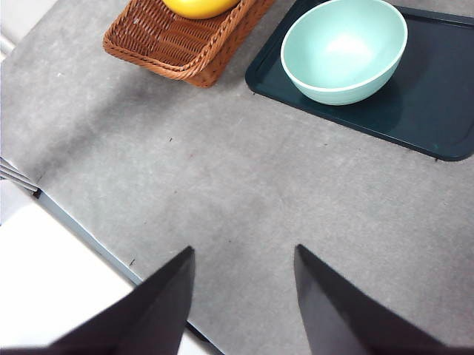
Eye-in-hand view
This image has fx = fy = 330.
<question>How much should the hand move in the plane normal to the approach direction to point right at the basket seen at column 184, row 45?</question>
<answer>Left 8.5 cm, up 7.4 cm</answer>
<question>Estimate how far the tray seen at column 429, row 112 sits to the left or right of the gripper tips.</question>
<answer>Right 18.2 cm</answer>
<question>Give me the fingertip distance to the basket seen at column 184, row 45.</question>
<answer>43.6 cm</answer>
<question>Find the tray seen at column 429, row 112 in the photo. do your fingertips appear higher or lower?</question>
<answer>Lower</answer>
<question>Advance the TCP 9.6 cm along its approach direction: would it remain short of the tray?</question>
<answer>Yes</answer>
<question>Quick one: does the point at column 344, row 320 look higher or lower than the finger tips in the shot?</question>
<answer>Lower</answer>
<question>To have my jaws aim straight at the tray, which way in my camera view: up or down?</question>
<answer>Up</answer>
